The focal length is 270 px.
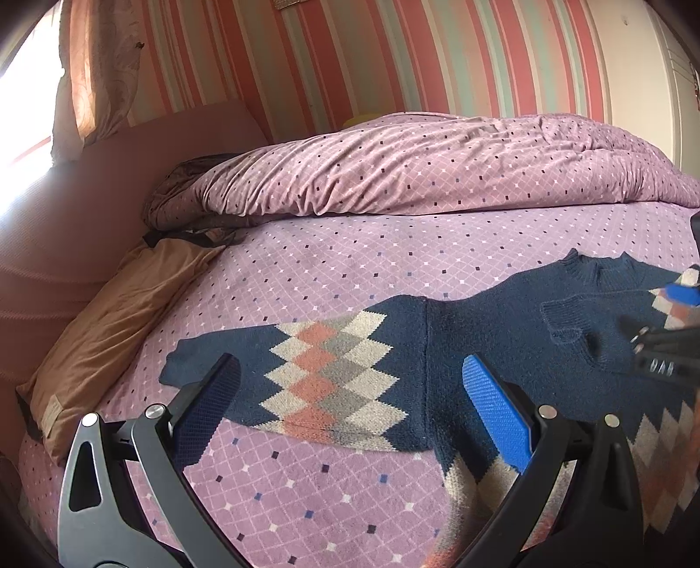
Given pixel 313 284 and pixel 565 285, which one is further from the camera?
pixel 313 284

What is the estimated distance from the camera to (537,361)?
0.218 m

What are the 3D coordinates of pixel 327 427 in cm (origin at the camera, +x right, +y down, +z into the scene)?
(-2.2, 14.2, 23.3)

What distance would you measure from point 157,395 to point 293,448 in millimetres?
251

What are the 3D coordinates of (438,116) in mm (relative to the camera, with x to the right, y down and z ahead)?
(293, -543, 747)

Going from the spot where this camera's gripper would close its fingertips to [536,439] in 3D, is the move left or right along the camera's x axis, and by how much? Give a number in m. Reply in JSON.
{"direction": "right", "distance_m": 0.056}

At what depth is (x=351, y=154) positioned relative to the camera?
0.575 metres

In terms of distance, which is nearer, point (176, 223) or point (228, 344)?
point (228, 344)

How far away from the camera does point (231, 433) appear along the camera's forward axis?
0.795 ft

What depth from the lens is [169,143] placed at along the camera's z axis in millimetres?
842

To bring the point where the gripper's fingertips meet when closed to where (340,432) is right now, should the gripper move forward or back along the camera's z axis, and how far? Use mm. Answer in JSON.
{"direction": "forward", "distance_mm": 94}

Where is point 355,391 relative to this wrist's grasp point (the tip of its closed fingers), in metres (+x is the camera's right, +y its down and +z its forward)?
(0.006, 0.079, 0.129)

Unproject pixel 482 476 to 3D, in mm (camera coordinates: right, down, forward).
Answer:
(104, 154, 150)

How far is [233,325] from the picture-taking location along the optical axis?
0.406 meters

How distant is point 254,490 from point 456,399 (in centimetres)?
20.7

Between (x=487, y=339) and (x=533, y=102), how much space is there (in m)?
1.508

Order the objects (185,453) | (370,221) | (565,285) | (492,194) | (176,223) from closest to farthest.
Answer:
(185,453)
(565,285)
(492,194)
(370,221)
(176,223)

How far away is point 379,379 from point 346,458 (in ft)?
0.289

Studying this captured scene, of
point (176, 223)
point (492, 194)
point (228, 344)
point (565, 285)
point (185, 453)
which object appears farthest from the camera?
point (176, 223)

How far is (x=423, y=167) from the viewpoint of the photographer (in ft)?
1.696

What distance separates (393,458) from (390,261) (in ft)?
1.002

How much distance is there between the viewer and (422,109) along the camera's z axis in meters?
1.192

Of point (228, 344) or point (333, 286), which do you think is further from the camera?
point (333, 286)

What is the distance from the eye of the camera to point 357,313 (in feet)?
1.136

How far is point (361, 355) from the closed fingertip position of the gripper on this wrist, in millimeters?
172

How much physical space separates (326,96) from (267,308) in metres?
1.349

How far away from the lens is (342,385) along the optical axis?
0.270m
